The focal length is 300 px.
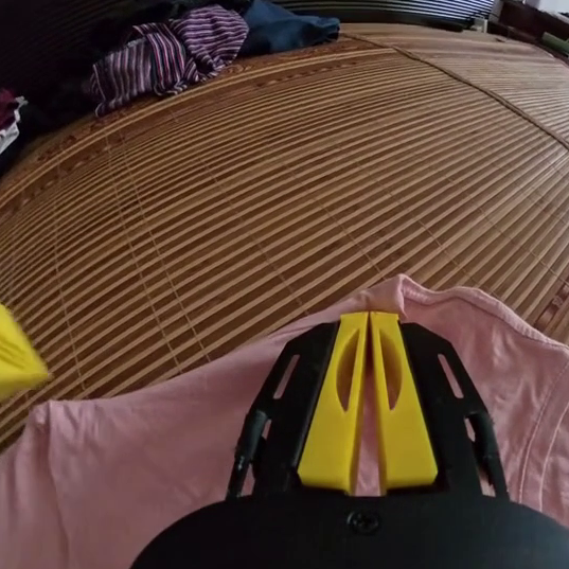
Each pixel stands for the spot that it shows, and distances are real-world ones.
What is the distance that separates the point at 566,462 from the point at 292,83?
572mm

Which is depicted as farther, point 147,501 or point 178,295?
point 178,295

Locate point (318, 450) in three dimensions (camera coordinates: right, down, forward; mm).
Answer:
(6, 40, 65)

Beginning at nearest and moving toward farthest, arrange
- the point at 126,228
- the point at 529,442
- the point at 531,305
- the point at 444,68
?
1. the point at 529,442
2. the point at 531,305
3. the point at 126,228
4. the point at 444,68

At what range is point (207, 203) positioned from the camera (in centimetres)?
28.5

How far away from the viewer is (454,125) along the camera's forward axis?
13.11 inches

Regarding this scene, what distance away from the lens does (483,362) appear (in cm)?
17.3

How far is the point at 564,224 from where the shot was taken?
228 millimetres

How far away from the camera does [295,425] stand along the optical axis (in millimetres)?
72

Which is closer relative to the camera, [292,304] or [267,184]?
[292,304]

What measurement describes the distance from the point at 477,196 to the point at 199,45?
53.9 centimetres

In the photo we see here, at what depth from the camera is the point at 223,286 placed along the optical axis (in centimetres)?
23.4

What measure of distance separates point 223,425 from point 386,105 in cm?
43.1

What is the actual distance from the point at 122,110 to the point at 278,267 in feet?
1.446

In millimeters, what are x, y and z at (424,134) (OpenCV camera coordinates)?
(168, -195, 322)

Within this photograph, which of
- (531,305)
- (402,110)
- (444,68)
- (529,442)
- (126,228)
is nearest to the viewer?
(529,442)

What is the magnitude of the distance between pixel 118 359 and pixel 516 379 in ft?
0.967

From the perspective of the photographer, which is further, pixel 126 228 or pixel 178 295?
pixel 126 228

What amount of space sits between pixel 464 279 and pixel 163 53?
22.68 inches

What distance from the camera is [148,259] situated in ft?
0.846

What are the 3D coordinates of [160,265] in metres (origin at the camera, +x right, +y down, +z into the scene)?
(-0.108, -0.016, 0.253)

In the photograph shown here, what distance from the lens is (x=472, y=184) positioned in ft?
0.877

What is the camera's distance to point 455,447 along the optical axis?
5.5cm
